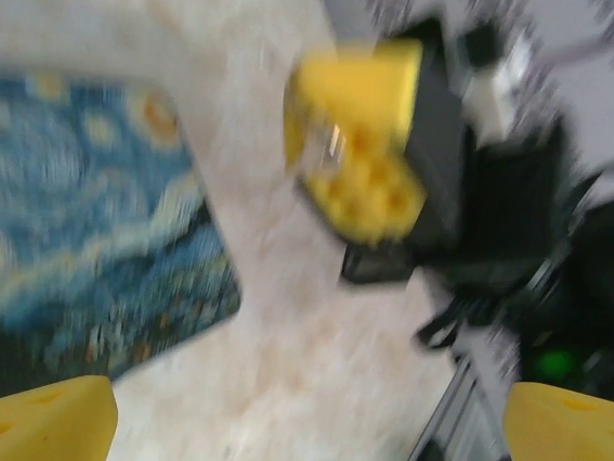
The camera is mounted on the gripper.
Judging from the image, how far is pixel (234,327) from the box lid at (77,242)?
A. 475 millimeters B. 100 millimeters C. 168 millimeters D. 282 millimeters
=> C
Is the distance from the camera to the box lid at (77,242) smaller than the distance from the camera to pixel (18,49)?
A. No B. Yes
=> B
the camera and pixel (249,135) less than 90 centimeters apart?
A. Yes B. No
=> A
